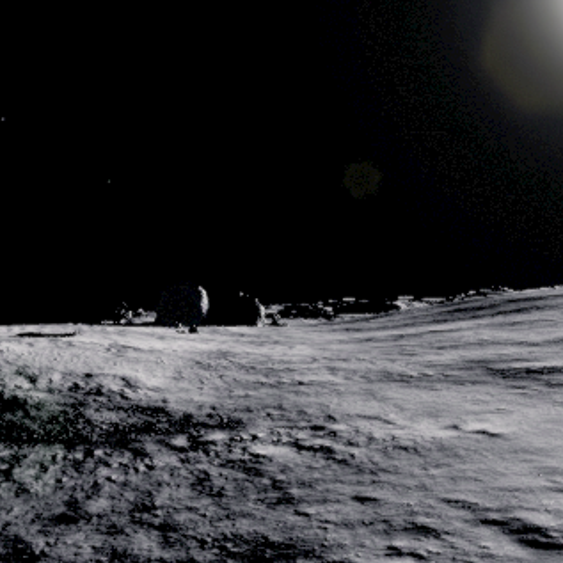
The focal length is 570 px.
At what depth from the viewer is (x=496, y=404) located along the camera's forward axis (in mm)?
21421

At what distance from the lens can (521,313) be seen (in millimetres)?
75514

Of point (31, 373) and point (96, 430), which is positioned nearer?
point (96, 430)

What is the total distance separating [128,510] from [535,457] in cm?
1002

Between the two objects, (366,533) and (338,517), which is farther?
(338,517)

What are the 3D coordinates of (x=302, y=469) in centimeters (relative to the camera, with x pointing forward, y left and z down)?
(1576, -58, 506)

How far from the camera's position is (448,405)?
2196 cm

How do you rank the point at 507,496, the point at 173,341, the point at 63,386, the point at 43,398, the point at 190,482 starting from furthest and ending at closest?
the point at 173,341, the point at 63,386, the point at 43,398, the point at 190,482, the point at 507,496

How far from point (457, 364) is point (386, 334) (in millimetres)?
39413

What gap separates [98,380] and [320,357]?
1678 centimetres

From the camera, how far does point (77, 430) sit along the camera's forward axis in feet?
80.6

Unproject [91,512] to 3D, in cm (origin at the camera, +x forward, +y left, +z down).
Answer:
(1475, 475, 576)

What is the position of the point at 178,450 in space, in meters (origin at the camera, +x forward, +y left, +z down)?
(19.85, 3.49, 5.72)

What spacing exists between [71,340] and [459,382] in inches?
1599

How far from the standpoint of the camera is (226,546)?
445 inches

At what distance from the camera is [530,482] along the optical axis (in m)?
12.3

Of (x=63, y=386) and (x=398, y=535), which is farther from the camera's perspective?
(x=63, y=386)

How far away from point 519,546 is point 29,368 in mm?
34710

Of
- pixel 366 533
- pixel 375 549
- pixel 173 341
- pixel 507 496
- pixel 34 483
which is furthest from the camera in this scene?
pixel 173 341

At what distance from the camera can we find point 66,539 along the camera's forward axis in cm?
1311

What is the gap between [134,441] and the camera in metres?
21.9

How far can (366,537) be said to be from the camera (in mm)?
10647

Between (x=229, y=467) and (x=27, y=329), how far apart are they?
58.0 meters
